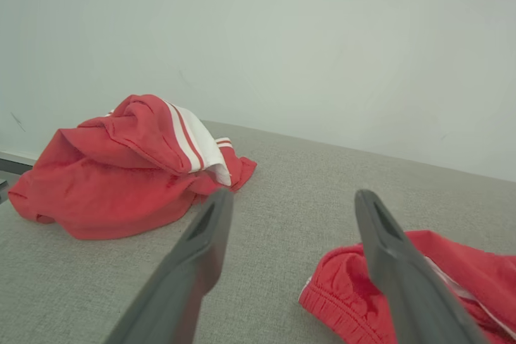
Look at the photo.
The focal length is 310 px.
Width of the garment at 126,169 please.
A: 5.5in
B: 3.9in

B

What's the distance to the garment at 126,169 from the camera position?
A: 5.9in
B: 2.2in
C: 3.6in
D: 9.6in

D

Length of the garment at 126,169?
A: 7.0in
B: 3.6in
C: 1.0in
D: 1.9in

A

